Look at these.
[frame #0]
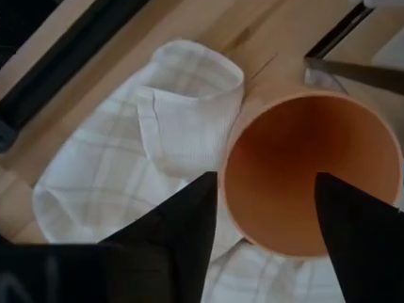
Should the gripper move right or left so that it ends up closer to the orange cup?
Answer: right
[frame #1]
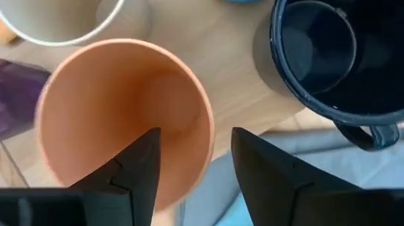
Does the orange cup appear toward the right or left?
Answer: left
